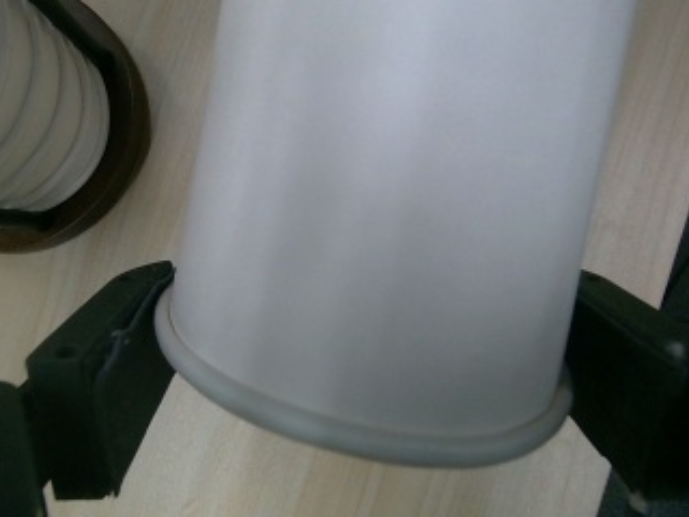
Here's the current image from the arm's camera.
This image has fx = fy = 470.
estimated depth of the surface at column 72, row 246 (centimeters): 17.9
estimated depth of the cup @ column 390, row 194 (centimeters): 5.8
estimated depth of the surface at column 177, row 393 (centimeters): 17.8
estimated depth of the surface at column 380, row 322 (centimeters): 6.1
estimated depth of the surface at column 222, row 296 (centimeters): 6.6
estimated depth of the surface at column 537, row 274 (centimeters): 6.5
